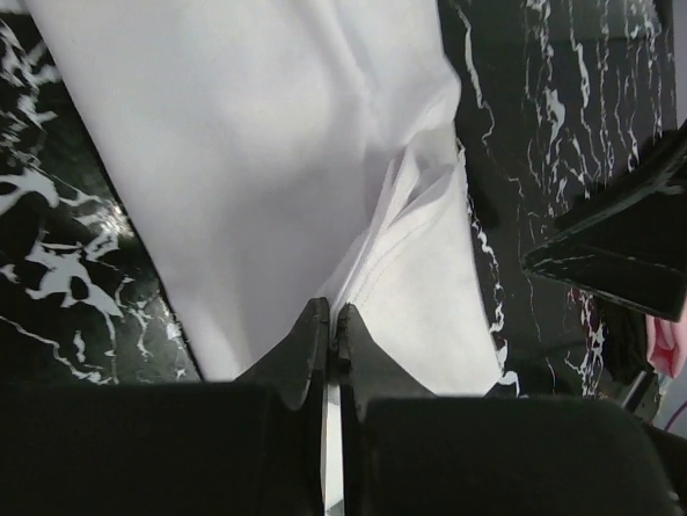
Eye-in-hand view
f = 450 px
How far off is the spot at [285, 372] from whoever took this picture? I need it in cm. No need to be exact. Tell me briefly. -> Roughly 9 centimetres from the viewpoint.
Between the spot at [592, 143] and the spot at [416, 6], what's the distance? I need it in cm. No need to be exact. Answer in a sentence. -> It's about 25 centimetres.
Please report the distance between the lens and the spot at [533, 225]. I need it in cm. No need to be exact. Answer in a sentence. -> It's 36 centimetres away.
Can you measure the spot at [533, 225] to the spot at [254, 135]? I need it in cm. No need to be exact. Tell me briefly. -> Best guess: 25 centimetres.
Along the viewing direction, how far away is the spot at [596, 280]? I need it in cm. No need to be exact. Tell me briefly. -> Roughly 23 centimetres.
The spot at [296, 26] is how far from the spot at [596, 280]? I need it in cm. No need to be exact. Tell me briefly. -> Around 20 centimetres, point to point.
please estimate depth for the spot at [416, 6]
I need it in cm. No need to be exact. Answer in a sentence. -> The spot at [416, 6] sits about 25 centimetres away.
